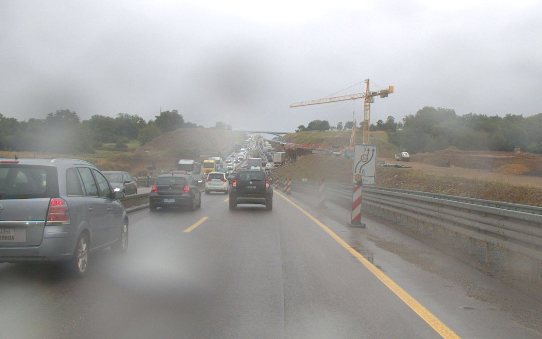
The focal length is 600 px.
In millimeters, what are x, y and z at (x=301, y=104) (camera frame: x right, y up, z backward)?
(1414, 2871, -28028)

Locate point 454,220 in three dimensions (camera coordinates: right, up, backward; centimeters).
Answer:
(412, -110, -1353)

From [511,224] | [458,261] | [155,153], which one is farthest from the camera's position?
[155,153]

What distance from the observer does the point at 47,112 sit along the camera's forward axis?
24.1ft

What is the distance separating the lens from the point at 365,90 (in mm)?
17952

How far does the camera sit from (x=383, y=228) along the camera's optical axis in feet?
58.6

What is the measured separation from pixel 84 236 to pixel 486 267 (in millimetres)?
6803

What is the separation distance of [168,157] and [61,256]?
15018 millimetres

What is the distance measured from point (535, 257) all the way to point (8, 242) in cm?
751

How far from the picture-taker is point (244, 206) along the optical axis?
24.2 m

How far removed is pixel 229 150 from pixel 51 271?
55.1 feet

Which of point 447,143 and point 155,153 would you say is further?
point 447,143

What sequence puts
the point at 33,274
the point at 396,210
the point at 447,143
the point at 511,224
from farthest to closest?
the point at 447,143 > the point at 396,210 > the point at 511,224 > the point at 33,274

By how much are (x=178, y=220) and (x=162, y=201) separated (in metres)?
3.54

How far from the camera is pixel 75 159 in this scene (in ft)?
24.3

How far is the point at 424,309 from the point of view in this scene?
682 cm

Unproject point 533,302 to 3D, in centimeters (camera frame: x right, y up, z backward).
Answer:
(325, -157, -747)

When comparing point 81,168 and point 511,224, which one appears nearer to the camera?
point 81,168

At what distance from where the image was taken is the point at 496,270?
33.7ft

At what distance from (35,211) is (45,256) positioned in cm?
54

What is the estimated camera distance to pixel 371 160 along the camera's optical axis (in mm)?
31520

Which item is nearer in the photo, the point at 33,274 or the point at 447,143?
the point at 33,274

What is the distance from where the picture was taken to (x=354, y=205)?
17811 millimetres
